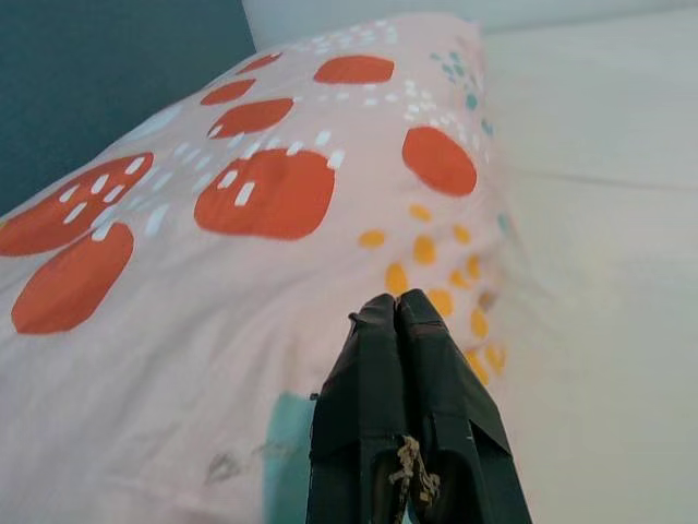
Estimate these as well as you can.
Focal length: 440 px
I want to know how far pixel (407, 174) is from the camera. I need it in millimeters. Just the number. 220
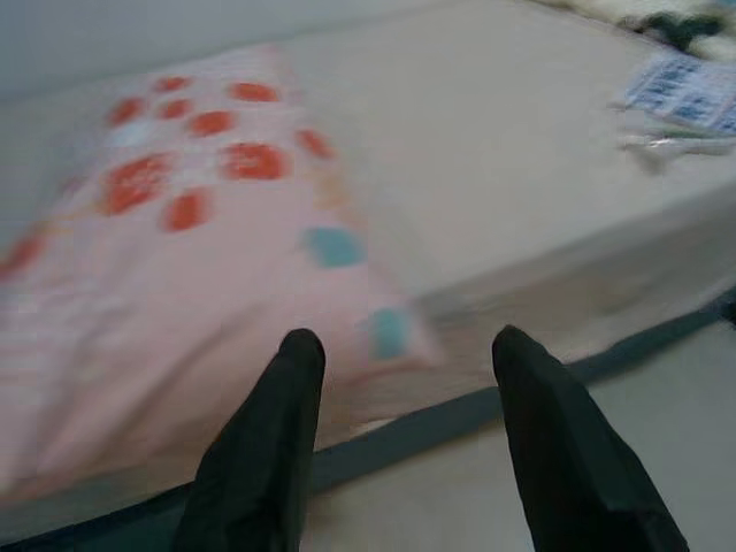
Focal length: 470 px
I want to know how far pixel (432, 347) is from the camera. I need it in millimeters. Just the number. 423
